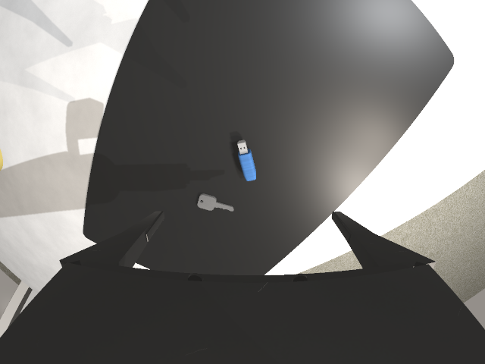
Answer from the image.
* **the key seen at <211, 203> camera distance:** 287 millimeters
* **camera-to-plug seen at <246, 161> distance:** 243 millimeters
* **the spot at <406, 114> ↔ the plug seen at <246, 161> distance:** 191 millimeters
